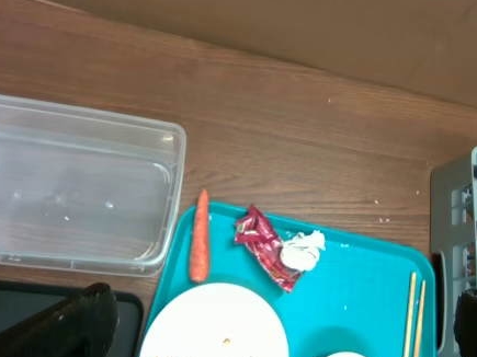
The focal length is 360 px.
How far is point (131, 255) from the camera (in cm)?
48.8
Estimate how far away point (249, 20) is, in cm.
60.6
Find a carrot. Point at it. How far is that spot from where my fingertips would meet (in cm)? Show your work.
Where the fingertips would meet: at (283, 303), depth ≈ 9.5 cm
Carrot: at (200, 257), depth ≈ 48.2 cm
Ahead = object depth − fingertip depth = 48.2 − 9.5 = 38.7 cm
Right of the fingertips ≈ -11.7 cm
Down from the fingertips ≈ 7.5 cm
Total distance = √(ahead² + right² + down²) = √(38.7² + (-11.7)² + 7.5²) = 41.1 cm
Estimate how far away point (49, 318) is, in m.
0.07
